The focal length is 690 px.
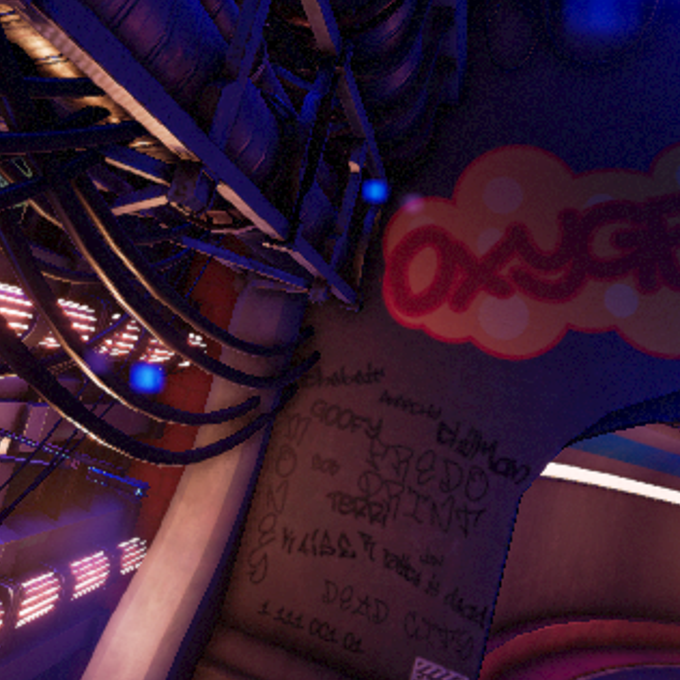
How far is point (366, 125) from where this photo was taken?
972cm

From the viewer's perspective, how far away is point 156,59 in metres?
4.52

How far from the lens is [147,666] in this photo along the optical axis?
10139 mm

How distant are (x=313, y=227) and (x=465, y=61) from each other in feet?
18.2

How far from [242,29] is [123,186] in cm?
301

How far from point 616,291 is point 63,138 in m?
10.9

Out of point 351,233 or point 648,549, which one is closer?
point 351,233

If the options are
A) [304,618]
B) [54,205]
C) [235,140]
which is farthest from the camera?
[304,618]

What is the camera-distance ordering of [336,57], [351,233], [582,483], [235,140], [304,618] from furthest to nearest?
[582,483], [304,618], [351,233], [336,57], [235,140]

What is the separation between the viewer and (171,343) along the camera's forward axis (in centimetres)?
664

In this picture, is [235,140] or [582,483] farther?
[582,483]

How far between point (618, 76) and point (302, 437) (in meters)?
9.00

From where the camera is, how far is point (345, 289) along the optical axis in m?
11.2

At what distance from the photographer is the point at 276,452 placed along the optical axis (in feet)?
43.9

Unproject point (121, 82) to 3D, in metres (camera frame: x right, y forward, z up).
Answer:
(-1.24, 3.65, 1.45)

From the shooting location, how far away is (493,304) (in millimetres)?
12962

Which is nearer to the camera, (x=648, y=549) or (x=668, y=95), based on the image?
(x=668, y=95)

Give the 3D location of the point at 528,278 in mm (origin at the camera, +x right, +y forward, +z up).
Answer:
(3370, 12901, 1189)

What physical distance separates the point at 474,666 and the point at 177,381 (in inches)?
326

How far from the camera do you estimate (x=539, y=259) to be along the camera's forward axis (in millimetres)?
12899

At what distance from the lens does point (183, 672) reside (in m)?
11.9

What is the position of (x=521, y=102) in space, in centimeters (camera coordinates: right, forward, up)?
(343, 1319, 461)

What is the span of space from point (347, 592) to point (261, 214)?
342 inches
